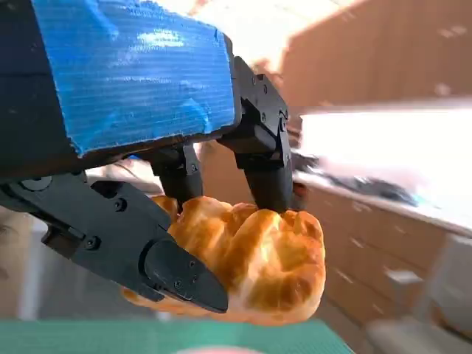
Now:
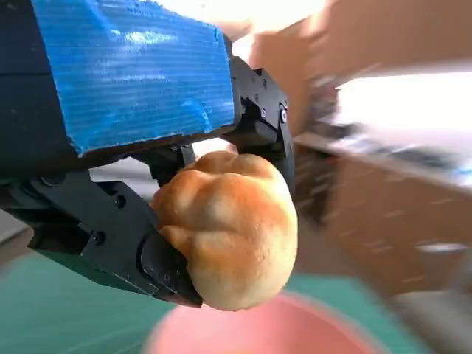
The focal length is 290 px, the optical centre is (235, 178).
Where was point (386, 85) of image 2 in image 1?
[347, 119]
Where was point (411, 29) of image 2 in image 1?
[366, 70]
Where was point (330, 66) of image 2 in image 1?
[295, 100]
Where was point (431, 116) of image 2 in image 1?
[389, 148]
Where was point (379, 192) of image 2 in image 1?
[345, 221]
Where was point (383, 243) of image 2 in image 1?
[351, 271]
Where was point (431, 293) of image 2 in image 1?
[399, 322]
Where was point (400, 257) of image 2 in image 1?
[367, 285]
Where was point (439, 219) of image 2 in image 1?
[402, 247]
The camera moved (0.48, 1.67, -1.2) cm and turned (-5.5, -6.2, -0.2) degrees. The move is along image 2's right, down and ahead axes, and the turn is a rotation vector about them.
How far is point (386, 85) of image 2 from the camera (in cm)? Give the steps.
Match in image 1: (347, 119)
Lens distortion: small
With the camera's turn undone = (347, 119) rotated by (5.5, 6.2, 0.2) degrees = (389, 86)
Parallax in x = 389 - 386 = 3 px, too small to triangulate
Depth by eye ~ 230.9 cm
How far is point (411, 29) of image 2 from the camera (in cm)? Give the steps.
Match in image 1: (366, 70)
Lens distortion: small
With the camera's turn undone = (366, 70) rotated by (5.5, 6.2, 0.2) degrees = (413, 30)
Parallax in x = 413 - 411 = 2 px, too small to triangulate
Depth by eye ~ 210.8 cm
